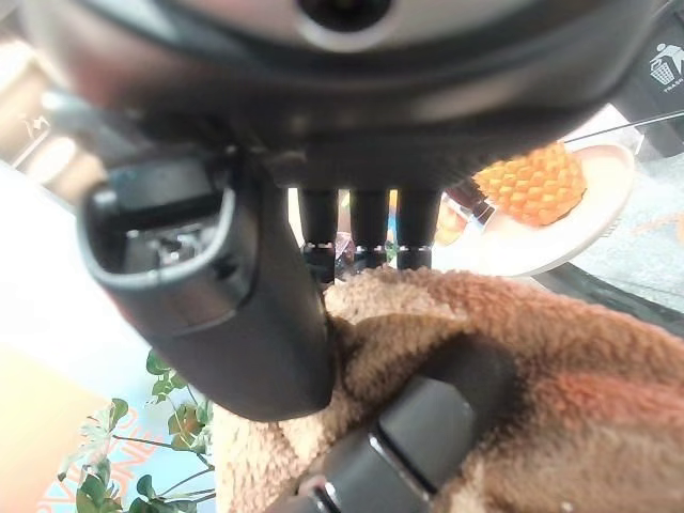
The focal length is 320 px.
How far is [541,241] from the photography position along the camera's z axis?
399 millimetres

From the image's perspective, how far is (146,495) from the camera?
896 mm

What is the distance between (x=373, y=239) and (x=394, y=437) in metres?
0.079

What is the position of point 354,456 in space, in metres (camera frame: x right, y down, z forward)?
(0.003, 0.044, 0.076)

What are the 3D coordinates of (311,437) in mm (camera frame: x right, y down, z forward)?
(-8, 50, 94)

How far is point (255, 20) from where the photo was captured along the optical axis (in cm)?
3.9

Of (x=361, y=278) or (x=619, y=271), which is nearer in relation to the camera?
(x=361, y=278)

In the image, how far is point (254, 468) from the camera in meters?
0.097

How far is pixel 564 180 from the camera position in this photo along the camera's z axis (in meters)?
0.368

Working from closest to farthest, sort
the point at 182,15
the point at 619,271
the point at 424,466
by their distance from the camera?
1. the point at 182,15
2. the point at 424,466
3. the point at 619,271

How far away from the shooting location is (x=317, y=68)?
0.044 meters

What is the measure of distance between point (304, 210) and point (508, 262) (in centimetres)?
37.0

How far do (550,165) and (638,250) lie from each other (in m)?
0.482

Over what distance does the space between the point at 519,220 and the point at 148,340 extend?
0.453 metres

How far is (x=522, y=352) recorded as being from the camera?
0.090m

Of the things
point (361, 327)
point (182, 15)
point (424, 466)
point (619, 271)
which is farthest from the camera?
point (619, 271)

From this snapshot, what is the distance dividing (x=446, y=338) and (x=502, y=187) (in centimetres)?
35.9

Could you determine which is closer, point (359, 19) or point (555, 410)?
point (359, 19)

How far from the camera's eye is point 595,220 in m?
0.351

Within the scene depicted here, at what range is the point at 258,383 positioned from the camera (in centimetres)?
7.5

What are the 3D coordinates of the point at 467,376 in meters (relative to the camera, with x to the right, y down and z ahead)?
(0.032, 0.028, 0.082)

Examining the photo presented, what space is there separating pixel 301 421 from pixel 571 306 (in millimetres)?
84
